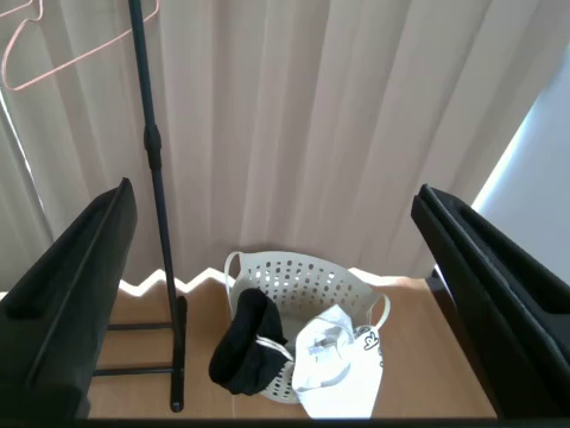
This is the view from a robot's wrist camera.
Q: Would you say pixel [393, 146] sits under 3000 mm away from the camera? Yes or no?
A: Yes
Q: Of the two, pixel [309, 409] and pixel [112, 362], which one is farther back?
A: Pixel [112, 362]
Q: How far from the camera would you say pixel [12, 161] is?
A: 978 mm
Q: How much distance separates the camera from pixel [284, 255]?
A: 1260 mm
